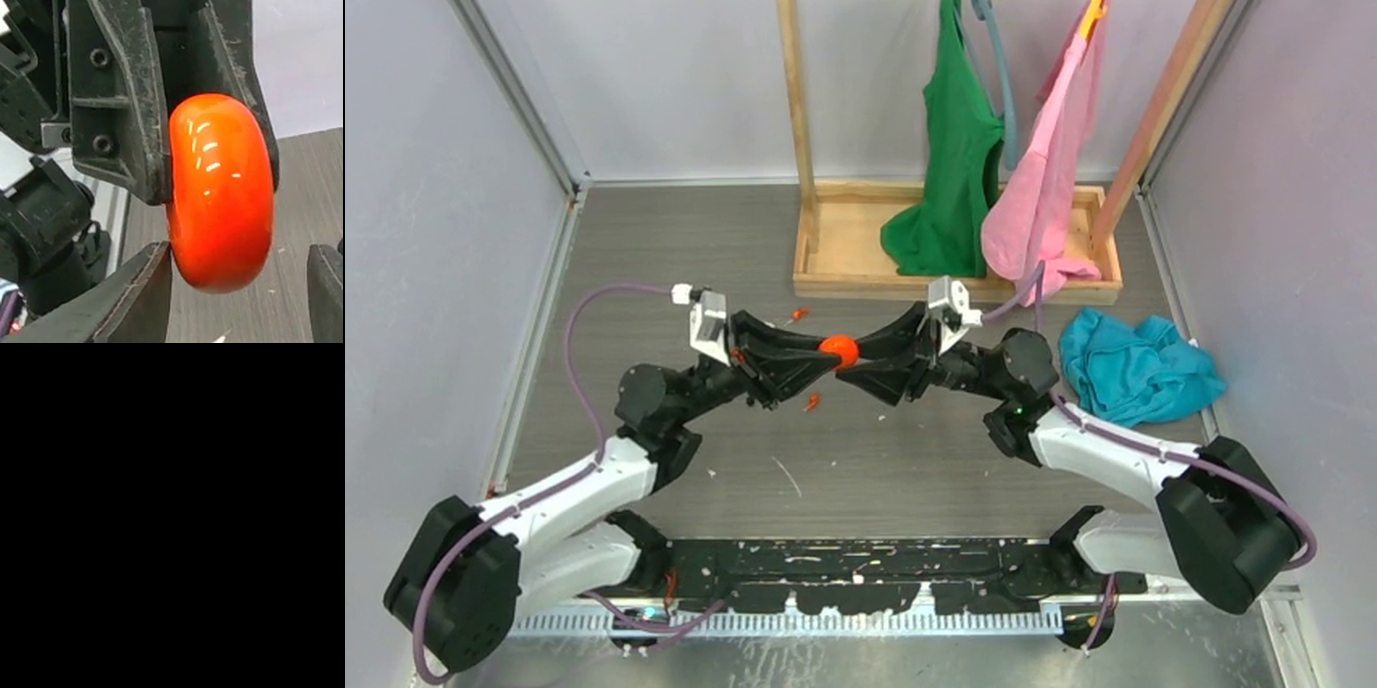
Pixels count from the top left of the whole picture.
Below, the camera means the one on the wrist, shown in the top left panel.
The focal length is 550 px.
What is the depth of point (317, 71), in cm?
74.7
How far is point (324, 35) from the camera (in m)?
0.72
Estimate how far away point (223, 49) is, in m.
0.17
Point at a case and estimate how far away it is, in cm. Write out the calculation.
Position in the image: (222, 190)
Opposite edges: (220, 94), (220, 292)
Apparent size = 292 - 94 = 198 px
Physical size: about 4.6 cm
Distance = focal length * physical size / apparent size = 550 * 4.6 / 198 = 12.8 cm
